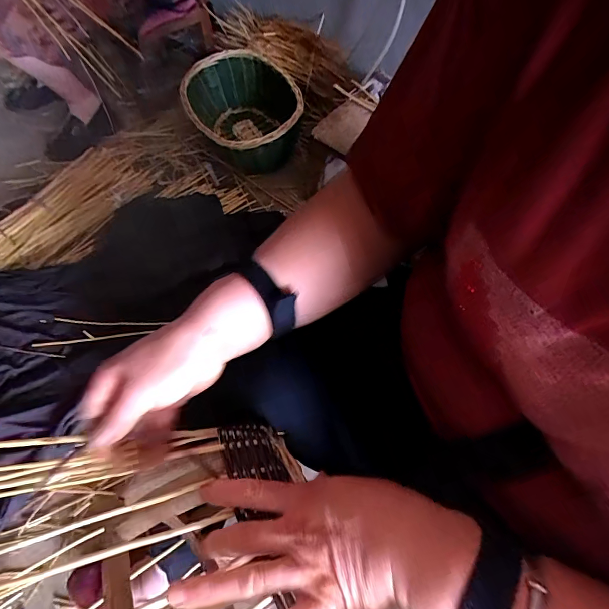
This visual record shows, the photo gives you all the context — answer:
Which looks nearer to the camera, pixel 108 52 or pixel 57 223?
pixel 57 223

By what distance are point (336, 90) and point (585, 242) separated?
3.581 ft

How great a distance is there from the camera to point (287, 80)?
4.280 feet

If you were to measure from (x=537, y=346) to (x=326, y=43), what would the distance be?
4.775ft

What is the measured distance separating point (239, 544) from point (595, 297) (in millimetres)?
252

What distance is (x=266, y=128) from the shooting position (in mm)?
1379

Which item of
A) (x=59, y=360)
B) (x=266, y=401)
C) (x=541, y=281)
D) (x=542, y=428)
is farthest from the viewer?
(x=59, y=360)

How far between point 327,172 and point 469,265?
1021 millimetres

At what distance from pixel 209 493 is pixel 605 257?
28.9 centimetres

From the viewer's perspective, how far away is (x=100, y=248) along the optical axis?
0.976 metres

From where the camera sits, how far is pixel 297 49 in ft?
4.235

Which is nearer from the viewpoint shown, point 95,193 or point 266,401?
point 266,401

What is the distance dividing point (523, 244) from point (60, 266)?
1019mm

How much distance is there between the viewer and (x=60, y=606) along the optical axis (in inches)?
24.59

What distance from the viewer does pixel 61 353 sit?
84.8 cm

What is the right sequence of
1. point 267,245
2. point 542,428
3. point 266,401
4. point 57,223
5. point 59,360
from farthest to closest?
point 57,223
point 59,360
point 266,401
point 267,245
point 542,428

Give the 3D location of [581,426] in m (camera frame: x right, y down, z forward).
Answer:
(0.133, 0.059, 0.182)

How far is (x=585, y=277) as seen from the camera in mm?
172

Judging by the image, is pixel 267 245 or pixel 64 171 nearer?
pixel 267 245

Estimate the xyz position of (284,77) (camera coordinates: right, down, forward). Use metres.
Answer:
(-0.068, -0.759, 1.300)

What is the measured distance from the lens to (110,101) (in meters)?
1.328

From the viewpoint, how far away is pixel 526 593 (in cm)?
19.6

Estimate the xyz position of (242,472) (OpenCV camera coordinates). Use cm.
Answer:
(-5.4, 14.6, 33.0)
